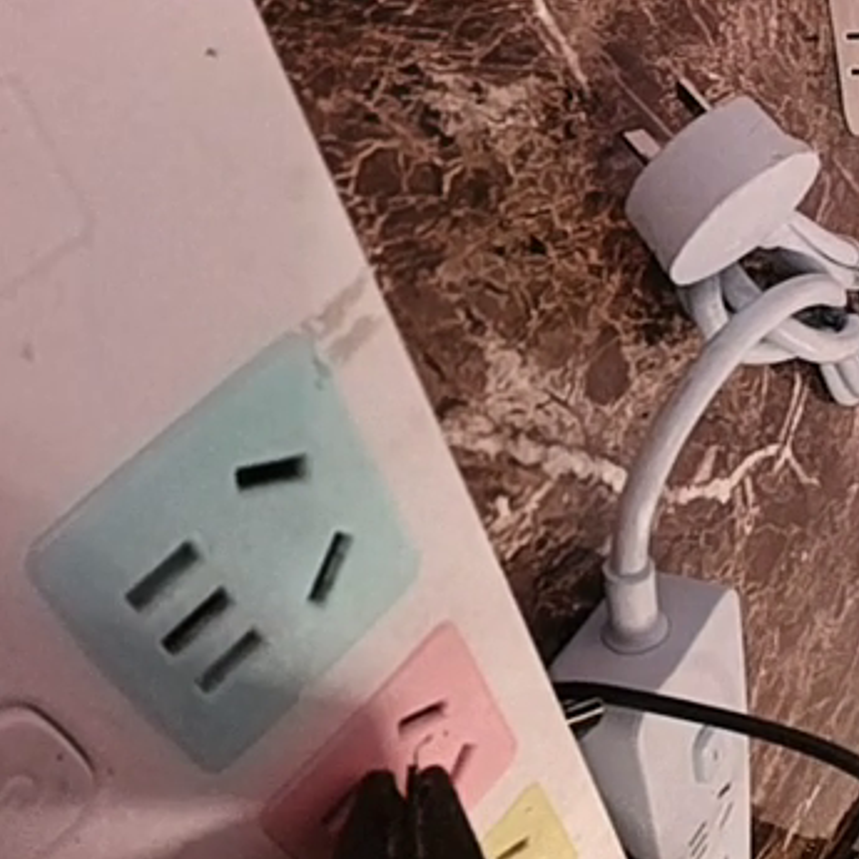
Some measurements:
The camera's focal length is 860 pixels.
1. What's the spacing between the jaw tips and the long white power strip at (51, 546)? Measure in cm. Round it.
Around 6 centimeters.
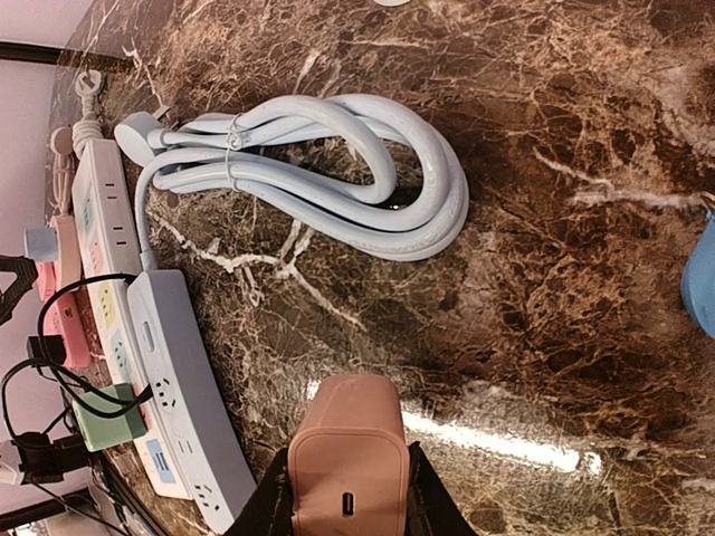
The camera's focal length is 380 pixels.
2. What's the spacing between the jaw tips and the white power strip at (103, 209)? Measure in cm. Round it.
Around 27 centimeters.
